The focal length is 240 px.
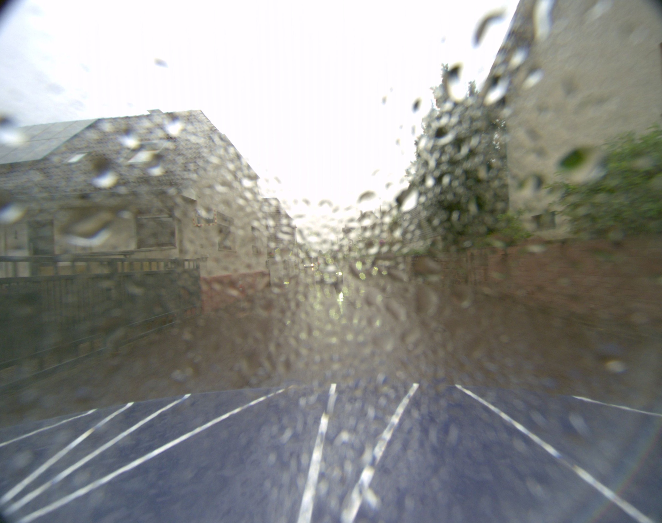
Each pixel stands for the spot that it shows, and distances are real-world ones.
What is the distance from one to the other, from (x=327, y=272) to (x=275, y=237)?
1360cm

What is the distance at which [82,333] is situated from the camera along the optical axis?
3.86 meters

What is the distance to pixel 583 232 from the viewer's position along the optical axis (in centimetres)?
431

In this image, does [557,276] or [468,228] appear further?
[468,228]

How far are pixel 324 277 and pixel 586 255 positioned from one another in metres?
12.3

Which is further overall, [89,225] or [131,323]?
[89,225]

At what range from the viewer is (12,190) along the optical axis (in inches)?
305

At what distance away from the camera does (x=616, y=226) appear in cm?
373

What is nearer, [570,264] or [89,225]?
[570,264]

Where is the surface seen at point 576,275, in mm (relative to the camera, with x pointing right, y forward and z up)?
(4621, 4516, -262)

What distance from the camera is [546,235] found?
6.58m

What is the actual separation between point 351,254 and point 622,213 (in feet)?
140

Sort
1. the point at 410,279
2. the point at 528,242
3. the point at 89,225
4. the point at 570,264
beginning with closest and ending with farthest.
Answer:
the point at 570,264 → the point at 528,242 → the point at 89,225 → the point at 410,279

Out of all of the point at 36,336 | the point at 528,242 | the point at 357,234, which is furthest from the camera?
the point at 357,234

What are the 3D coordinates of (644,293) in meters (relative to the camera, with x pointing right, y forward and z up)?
(4.62, 3.52, -0.47)

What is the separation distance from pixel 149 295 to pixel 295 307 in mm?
4592

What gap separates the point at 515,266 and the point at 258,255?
1080cm

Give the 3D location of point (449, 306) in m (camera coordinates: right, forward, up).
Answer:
(4.28, 8.76, -1.65)

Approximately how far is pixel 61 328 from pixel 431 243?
13.0m

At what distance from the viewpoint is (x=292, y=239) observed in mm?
26831

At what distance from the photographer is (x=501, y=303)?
6575 millimetres

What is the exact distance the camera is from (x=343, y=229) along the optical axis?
191 ft

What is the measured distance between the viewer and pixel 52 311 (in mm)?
3489
